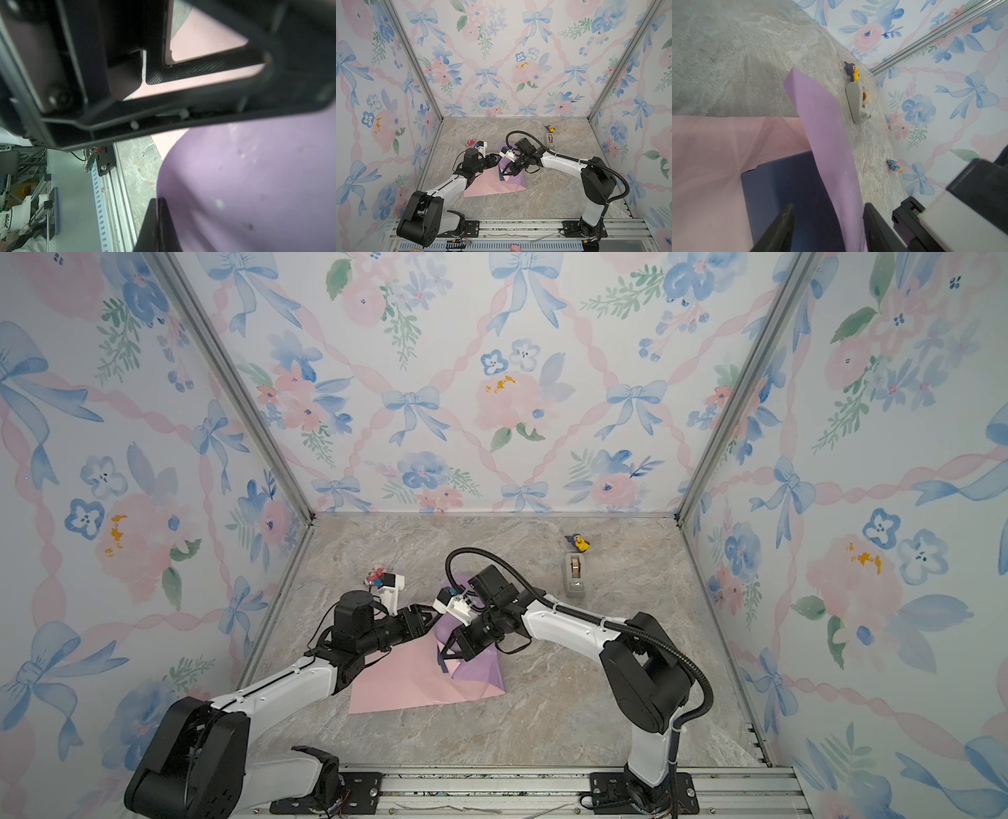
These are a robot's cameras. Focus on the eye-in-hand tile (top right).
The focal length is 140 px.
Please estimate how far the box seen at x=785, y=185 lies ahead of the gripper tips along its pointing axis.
3.6 centimeters
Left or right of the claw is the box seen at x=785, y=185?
left
